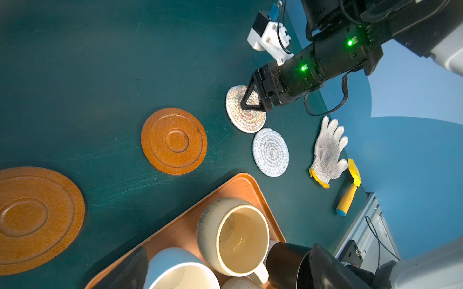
Question: From fingertips to the brown wooden coaster at (x=42, y=205), what's the distance in cm?
Answer: roughly 24.1 cm

Question: Side of the tray at (x=177, y=234) with respect to the end effector: left or right?
Answer: Left, I think.

Question: Work out how far the tray at (x=177, y=234) is from the camera's viewpoint. (Unit: cm)
Answer: Looks like 25.9 cm.

